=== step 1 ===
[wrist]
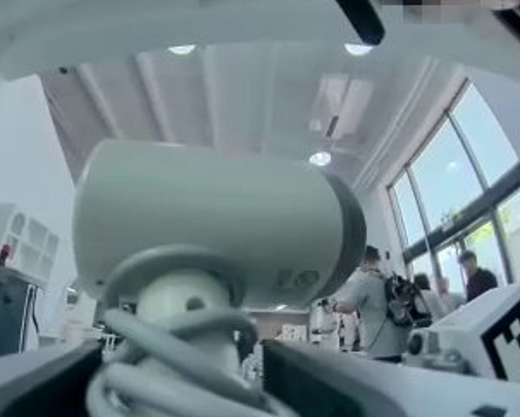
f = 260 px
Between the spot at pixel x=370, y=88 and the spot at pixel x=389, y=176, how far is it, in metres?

2.02 m

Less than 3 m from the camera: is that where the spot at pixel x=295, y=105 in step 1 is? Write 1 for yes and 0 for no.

0

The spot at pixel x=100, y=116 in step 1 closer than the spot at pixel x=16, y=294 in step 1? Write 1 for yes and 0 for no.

0

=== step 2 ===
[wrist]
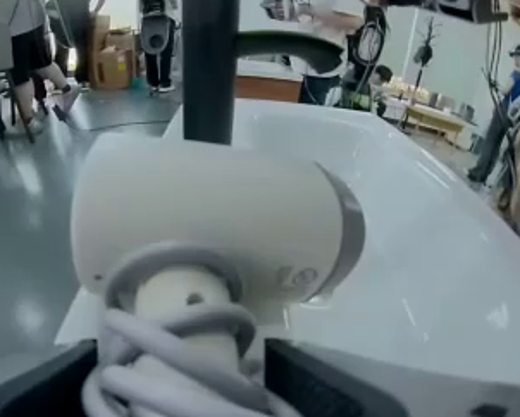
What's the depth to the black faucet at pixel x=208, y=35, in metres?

0.15 m

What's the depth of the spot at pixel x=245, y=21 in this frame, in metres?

2.85 m

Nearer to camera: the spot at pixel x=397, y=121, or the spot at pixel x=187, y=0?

the spot at pixel x=187, y=0

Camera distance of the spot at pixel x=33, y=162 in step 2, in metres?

1.07 m

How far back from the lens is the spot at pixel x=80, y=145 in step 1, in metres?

6.14 m

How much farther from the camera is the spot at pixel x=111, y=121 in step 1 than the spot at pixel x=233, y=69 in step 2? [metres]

5.57 m

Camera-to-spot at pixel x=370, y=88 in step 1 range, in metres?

4.81 m

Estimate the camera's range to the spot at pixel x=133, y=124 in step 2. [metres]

1.72 m

